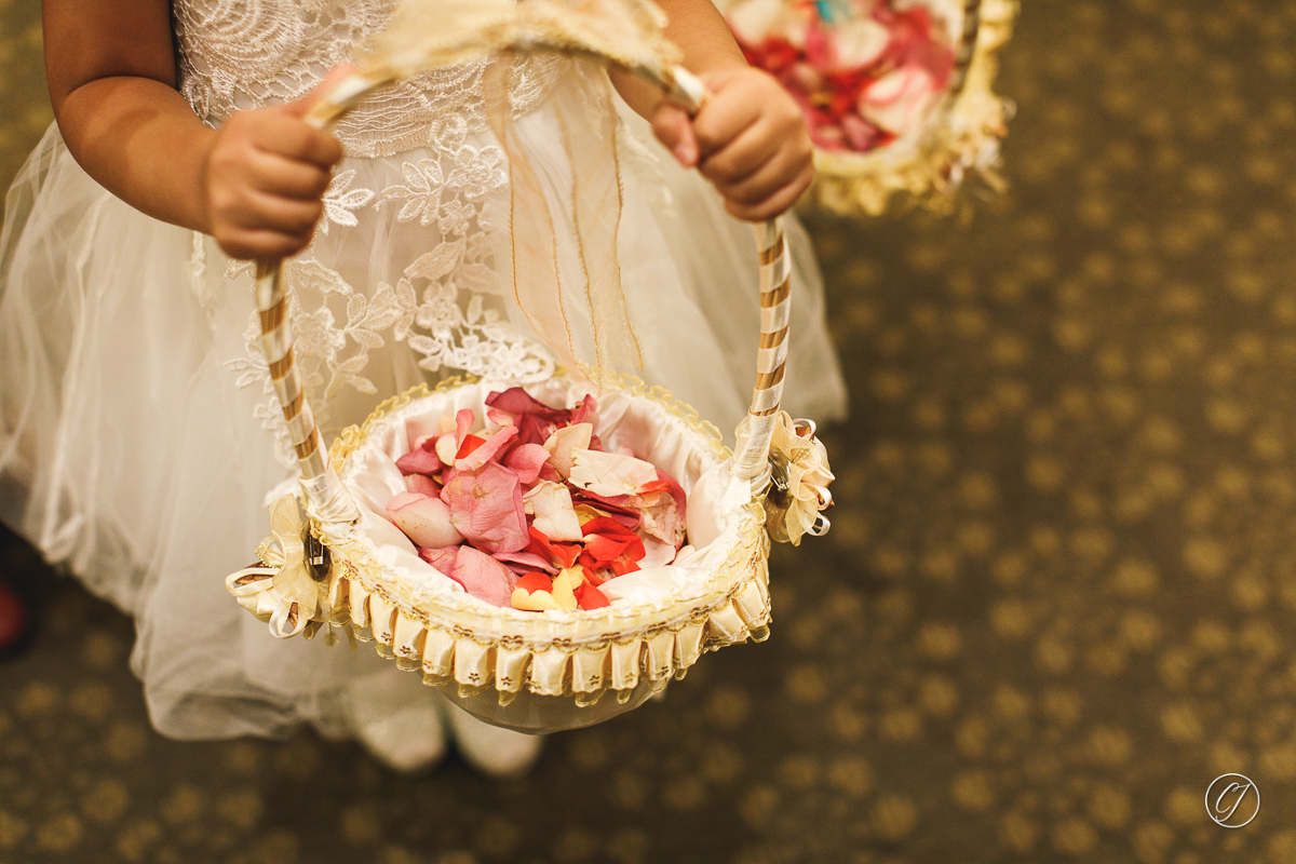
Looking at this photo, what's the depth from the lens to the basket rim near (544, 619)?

Roughly 50.4 centimetres.

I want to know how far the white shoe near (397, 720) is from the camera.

I'd estimate 85.2 centimetres.

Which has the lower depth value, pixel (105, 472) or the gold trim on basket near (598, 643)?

It looks like the gold trim on basket near (598, 643) is nearer.

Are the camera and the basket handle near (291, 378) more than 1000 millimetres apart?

No

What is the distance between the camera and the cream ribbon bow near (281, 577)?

It's 52.6 centimetres away.

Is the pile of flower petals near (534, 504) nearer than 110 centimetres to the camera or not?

Yes

